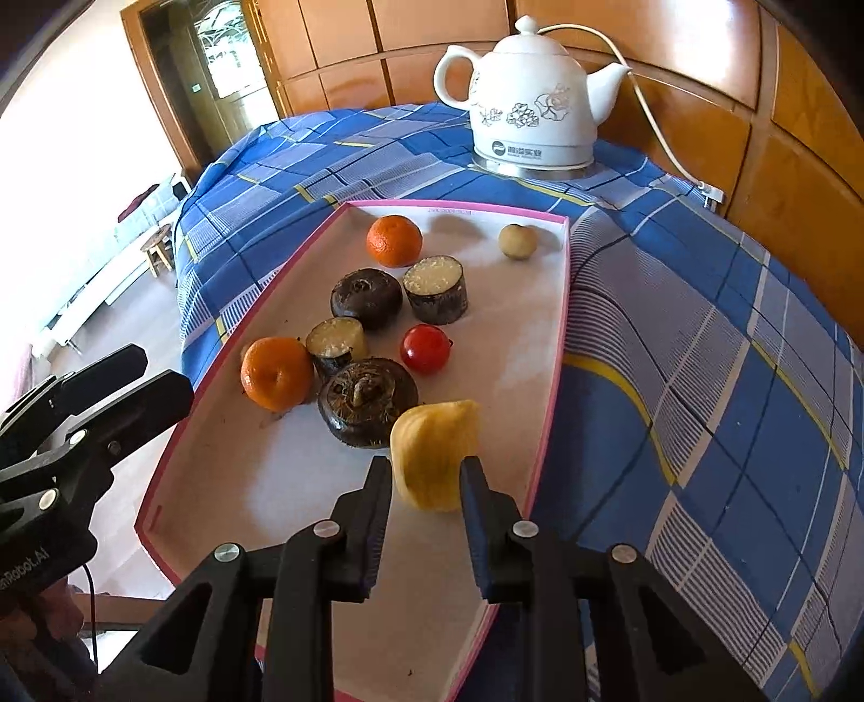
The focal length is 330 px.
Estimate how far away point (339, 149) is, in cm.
45.3
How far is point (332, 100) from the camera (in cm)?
75.6
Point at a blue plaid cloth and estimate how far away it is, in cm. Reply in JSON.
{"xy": [709, 425], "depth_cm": 14.3}
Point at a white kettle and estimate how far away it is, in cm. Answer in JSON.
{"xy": [535, 108], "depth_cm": 23.1}
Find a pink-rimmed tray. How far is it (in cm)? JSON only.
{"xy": [241, 473], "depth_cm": 16.5}
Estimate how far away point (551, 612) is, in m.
0.05
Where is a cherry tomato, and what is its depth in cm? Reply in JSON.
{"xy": [424, 349], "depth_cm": 16.6}
